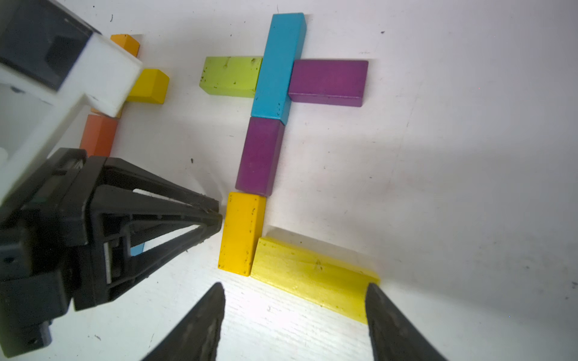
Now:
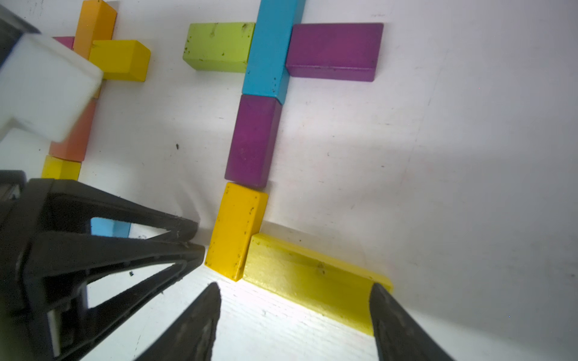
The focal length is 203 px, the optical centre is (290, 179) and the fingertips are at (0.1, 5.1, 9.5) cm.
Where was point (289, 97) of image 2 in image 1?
[291, 119]
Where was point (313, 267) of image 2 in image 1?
[312, 264]
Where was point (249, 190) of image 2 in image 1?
[252, 195]
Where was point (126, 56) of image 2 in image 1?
[149, 82]
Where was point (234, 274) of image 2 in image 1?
[245, 270]
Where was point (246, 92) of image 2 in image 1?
[254, 115]
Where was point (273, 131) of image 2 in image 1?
[277, 148]
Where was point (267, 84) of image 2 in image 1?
[272, 108]
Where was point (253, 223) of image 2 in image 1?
[256, 223]
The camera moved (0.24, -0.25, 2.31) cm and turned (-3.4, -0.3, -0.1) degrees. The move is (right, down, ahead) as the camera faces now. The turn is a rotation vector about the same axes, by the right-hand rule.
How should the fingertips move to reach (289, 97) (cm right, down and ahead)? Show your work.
In image 1: (291, 119)
Lens distortion: small
Without the rotation = (291, 119) rotated by (3.4, 0.3, 0.1) degrees = (292, 106)
Disparity in y = 106 − 97 = 9 px, too small to triangulate
Depth by eye ≈ 15.2 cm
Right of the camera ≈ 0.0 cm
Down from the camera ≈ -5.7 cm
From the fingertips = (right, down, depth) − fingertips = (0.0, -5.7, 15.2) − (0.1, 5.1, 9.5) = (-0.1, -10.8, 5.7) cm
Would the fingertips close on that exact spot? no
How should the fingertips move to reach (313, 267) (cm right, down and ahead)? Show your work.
In image 1: (312, 264)
Lens distortion: small
Without the rotation = (312, 264) rotated by (3.4, 0.3, 0.1) degrees = (312, 250)
Disparity in y = 250 − 267 = -17 px
Pixels from centre = 250 − 179 = 71 px
Depth = (focal length × move down − pixels from centre × move ahead) / disparity = (203 × (-0.25) − 71 × 2.31) / (-17) = (-50.75 − 164.01) / (-17) = -214.76 / (-17) = 12.6 cm
Right of the camera ≈ 1.5 cm
Down from the camera ≈ 5.1 cm
From the fingertips = (right, down, depth) − fingertips = (1.5, 5.1, 12.6) − (0.1, 5.1, 9.5) = (1.4, 0.0, 3.1) cm
Would the fingertips close on that exact spot? no
